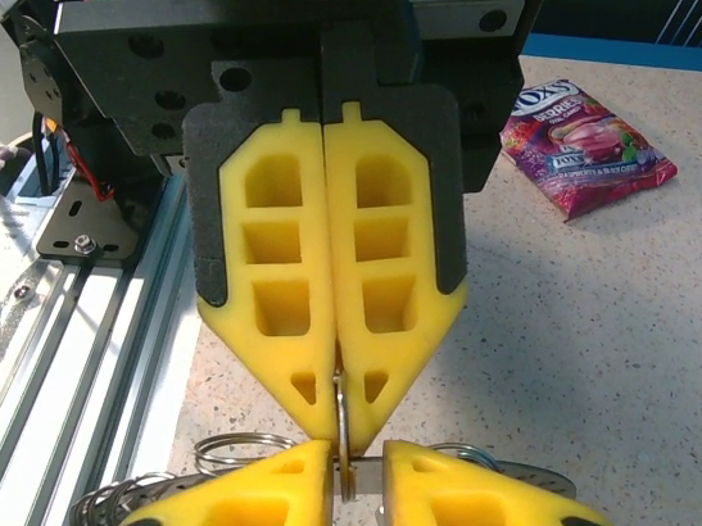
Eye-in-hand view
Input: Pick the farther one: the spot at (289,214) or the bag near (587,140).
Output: bag near (587,140)
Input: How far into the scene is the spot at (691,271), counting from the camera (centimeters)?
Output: 39.4
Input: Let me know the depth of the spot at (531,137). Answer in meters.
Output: 0.443
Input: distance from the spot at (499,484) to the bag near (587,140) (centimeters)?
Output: 43.1
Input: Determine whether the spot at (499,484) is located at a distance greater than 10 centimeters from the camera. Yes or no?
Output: no
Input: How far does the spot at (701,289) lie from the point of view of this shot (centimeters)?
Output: 38.4
